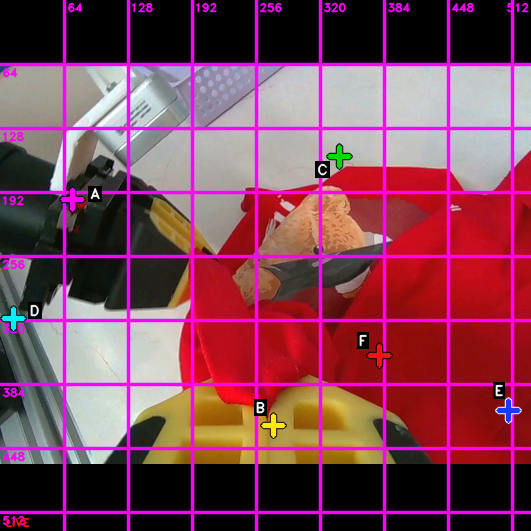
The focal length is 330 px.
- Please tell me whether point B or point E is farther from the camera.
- Point E
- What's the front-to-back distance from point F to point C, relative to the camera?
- About 14.9 centimetres
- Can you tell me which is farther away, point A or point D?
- Point D
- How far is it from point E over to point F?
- About 8.3 centimetres
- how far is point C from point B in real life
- About 38.6 centimetres
